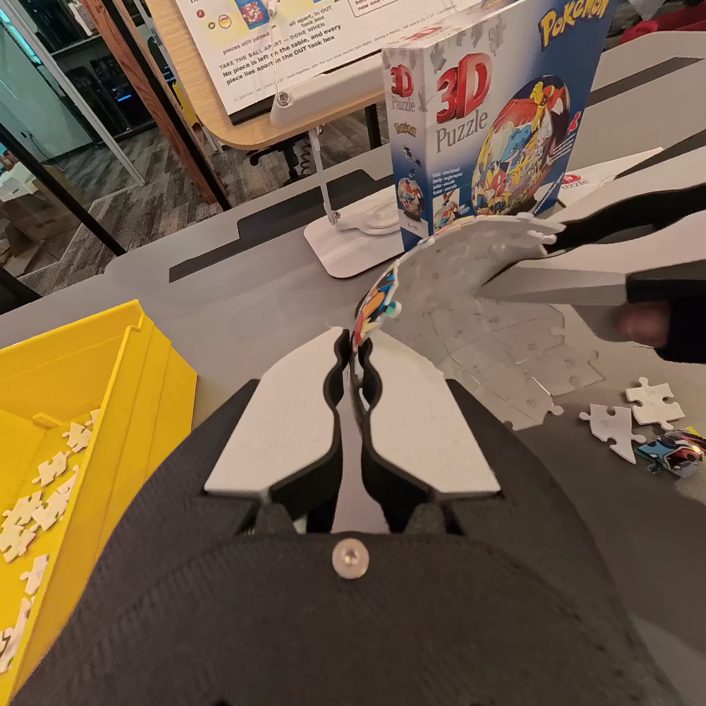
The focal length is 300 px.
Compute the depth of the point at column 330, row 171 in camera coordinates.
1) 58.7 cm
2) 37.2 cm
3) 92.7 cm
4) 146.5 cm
1
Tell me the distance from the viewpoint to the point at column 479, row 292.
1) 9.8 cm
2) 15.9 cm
2
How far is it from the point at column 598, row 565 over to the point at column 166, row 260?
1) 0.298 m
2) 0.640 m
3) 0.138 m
2
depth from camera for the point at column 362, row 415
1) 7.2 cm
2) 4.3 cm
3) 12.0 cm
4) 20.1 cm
3
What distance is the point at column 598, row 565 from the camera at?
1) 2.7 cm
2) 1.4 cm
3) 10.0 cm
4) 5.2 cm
4
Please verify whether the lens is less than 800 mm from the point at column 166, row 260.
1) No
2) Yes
2
